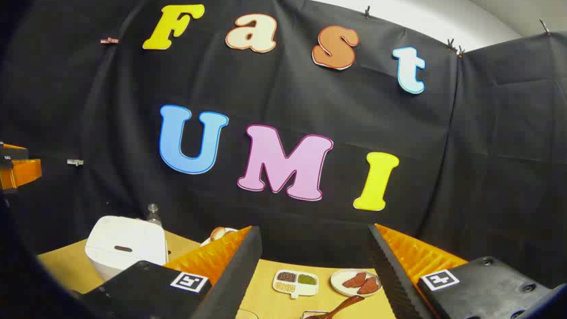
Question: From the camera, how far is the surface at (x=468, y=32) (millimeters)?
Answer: ~904 mm

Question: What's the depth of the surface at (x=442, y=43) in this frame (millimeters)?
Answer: ~832 mm

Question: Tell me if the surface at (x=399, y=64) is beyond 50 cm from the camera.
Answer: yep

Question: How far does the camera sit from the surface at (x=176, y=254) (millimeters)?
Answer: ~716 mm

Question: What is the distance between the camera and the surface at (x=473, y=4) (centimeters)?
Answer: ~84.6 cm

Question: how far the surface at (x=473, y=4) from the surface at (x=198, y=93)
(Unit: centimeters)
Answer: ~235.5 cm

